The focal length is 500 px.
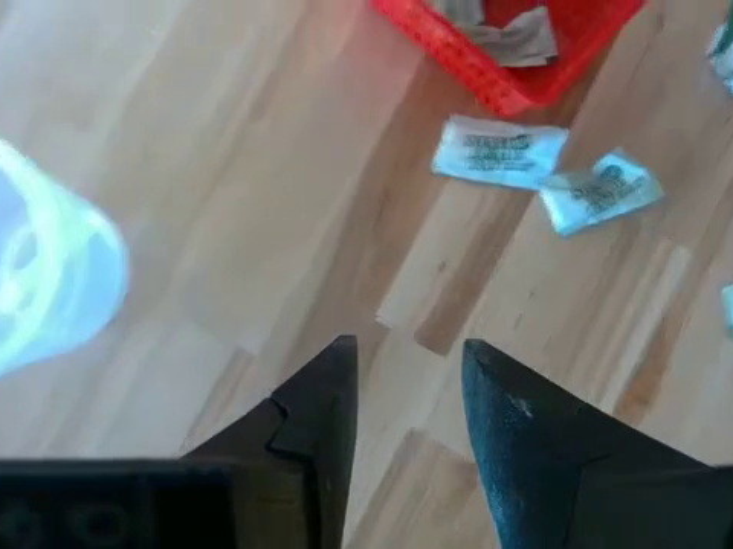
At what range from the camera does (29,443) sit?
0.862ft

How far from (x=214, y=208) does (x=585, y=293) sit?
203mm

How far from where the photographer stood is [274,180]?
26.9 cm

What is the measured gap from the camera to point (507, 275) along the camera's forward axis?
26.0cm

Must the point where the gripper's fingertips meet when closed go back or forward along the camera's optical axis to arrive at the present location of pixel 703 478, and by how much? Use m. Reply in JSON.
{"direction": "back", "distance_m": 0.069}

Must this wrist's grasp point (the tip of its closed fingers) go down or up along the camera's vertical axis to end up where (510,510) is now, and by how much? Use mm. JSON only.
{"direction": "down", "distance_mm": 20}

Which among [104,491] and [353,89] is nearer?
[104,491]

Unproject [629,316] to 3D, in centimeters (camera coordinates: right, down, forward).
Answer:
(13.8, 2.2, 25.6)

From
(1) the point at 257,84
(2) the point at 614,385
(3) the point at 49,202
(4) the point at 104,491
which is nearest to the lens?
(4) the point at 104,491

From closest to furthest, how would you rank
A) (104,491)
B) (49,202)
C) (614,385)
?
(104,491), (49,202), (614,385)

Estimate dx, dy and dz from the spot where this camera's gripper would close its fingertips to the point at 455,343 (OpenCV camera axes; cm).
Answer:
(3.5, 1.6, 14.9)

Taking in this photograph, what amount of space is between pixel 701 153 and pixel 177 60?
29.1 centimetres

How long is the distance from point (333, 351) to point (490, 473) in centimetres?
3.8

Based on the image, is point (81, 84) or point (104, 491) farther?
point (81, 84)

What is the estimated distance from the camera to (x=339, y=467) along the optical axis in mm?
83

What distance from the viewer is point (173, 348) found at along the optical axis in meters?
0.264

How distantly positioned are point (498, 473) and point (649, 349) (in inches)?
8.12

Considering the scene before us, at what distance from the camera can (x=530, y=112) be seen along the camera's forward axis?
0.266 meters

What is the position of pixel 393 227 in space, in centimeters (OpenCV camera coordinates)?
(1.4, -2.5, 26.5)

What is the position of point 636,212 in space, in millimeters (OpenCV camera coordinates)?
(143, -33, 260)

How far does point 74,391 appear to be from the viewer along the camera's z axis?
264 millimetres

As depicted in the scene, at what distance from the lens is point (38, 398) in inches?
10.41

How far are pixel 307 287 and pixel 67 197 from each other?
0.397 feet

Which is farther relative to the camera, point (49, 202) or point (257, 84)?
point (257, 84)

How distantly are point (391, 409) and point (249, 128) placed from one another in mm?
170

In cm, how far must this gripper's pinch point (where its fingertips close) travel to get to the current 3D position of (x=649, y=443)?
5.3

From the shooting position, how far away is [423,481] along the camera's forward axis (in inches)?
9.98
